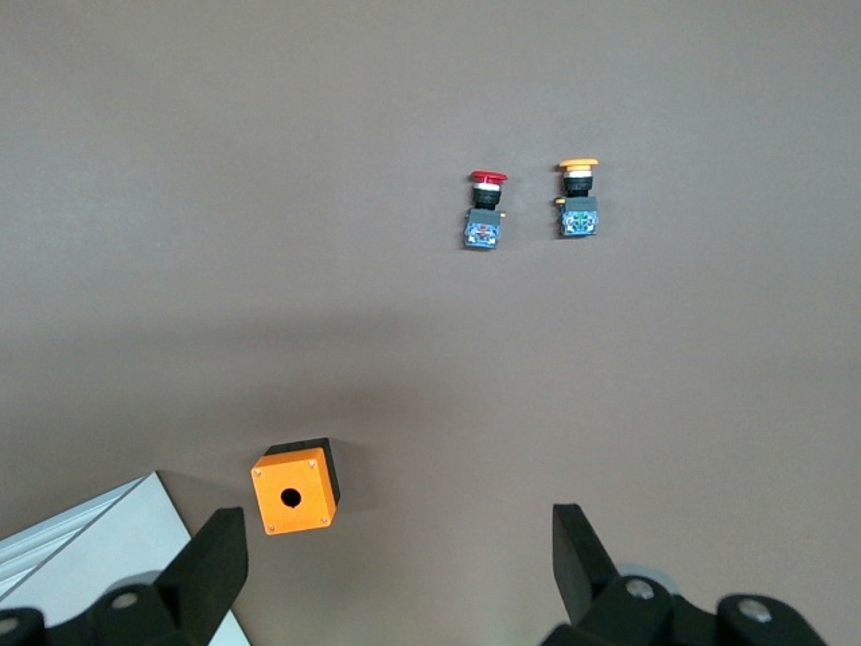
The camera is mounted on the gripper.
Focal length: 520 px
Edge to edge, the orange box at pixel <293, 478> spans 9 cm.
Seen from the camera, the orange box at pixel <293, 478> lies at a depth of 55 cm.
